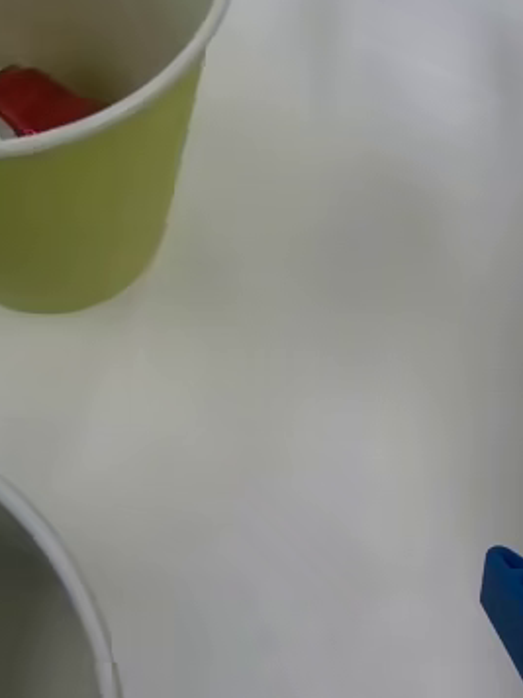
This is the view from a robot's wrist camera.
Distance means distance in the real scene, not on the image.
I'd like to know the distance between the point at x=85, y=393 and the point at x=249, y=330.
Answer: It comes to 115 millimeters.
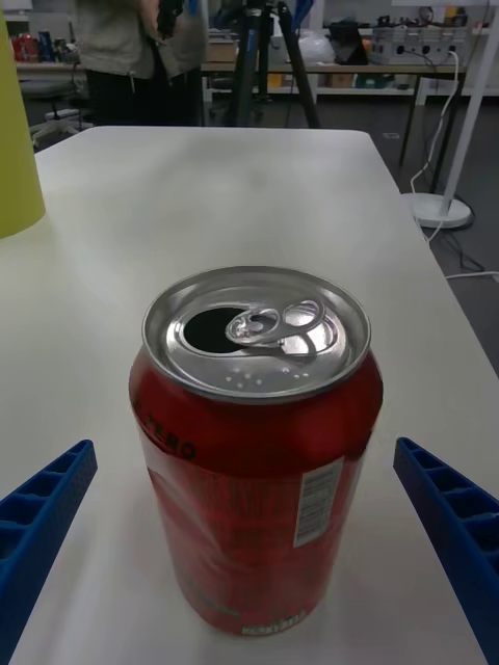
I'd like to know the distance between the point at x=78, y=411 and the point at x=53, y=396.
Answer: It comes to 24 millimeters.
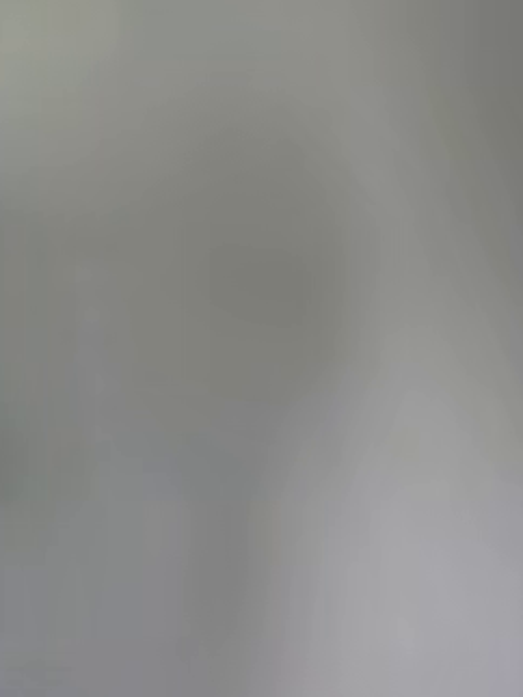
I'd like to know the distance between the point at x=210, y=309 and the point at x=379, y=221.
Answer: It comes to 93 millimeters.
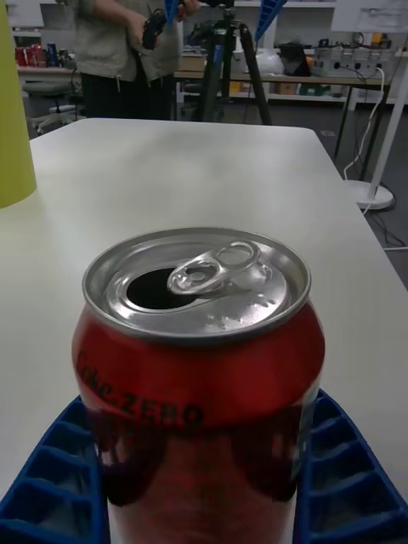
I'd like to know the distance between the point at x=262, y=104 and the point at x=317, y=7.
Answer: It comes to 3293 millimeters.
